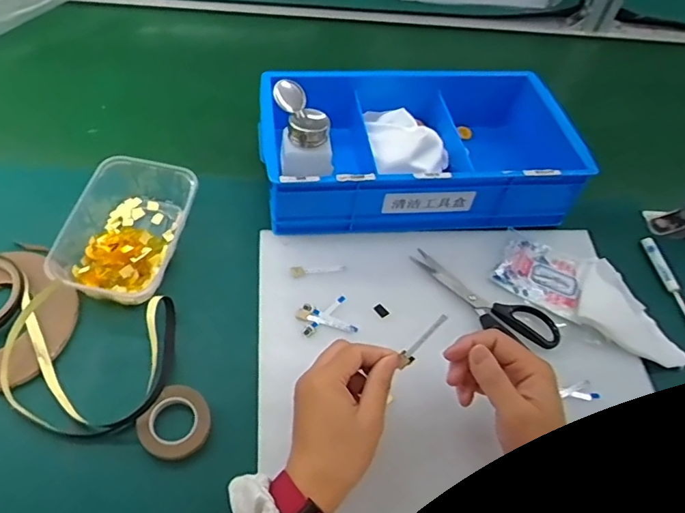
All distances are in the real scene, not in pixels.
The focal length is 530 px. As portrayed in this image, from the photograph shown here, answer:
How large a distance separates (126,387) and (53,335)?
0.295 feet

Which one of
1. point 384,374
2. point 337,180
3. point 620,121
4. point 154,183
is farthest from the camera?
point 620,121

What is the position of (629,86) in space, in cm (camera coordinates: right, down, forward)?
(47.5, -28.3, 93.0)

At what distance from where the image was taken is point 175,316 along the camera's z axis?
523mm

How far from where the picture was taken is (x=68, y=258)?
0.527 m

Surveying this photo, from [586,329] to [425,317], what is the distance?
15.6 centimetres

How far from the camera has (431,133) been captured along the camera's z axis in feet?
1.976

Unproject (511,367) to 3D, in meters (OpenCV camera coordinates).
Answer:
(0.131, 0.087, 0.429)

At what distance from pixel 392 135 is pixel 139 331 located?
35.3 cm

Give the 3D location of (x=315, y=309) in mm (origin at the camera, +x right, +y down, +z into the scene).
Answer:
(-28, 54, 538)

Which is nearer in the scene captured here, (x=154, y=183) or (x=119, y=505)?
(x=119, y=505)

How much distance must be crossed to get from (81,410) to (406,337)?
1.021ft

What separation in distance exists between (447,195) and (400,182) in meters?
0.061

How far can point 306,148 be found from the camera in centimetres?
52.2

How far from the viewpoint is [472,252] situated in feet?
1.952

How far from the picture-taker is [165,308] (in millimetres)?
513

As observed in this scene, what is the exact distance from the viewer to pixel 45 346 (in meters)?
0.483

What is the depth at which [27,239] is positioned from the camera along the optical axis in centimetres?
55.6

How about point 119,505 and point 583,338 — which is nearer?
point 119,505

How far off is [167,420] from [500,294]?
1.143ft

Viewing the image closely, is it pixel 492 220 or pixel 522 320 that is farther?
pixel 492 220

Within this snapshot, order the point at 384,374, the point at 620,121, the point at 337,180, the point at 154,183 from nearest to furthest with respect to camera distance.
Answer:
the point at 384,374, the point at 337,180, the point at 154,183, the point at 620,121

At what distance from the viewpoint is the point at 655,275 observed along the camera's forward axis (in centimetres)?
59.7
